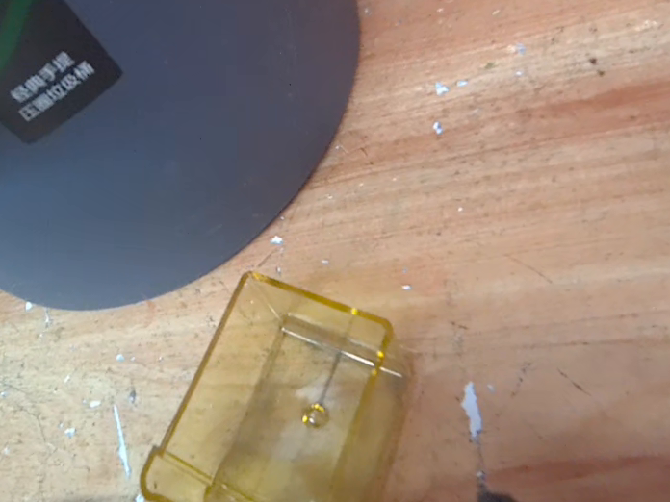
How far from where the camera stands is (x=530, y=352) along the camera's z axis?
0.599 ft

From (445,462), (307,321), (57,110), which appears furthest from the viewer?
(307,321)

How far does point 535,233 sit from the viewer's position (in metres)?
0.195

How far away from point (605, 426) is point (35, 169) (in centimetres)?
14.6

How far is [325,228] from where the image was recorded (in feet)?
0.702

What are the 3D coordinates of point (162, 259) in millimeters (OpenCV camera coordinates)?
(-55, 2, 199)

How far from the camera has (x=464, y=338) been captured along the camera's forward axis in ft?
0.619

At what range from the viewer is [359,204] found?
21.4 centimetres

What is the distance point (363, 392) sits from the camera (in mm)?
190

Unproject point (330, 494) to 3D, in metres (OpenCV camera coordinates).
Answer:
(-0.003, 0.059, 0.182)

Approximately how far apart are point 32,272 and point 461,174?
135 mm

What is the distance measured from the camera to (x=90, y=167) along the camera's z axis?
0.151 meters

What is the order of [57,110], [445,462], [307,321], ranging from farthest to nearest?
[307,321]
[445,462]
[57,110]

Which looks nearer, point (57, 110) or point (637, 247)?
point (57, 110)

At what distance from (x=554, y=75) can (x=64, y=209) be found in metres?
0.153

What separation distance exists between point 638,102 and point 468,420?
3.88 inches

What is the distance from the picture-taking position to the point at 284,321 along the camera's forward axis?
20.5cm

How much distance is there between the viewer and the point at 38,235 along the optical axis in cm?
16.7

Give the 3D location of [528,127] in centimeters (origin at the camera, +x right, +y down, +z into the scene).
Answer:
(5.7, -3.6, 20.8)

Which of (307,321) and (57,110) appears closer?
(57,110)

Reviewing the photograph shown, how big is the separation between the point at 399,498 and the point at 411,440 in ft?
0.044

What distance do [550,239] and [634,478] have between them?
0.057 metres

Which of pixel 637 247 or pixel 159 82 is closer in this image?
pixel 159 82
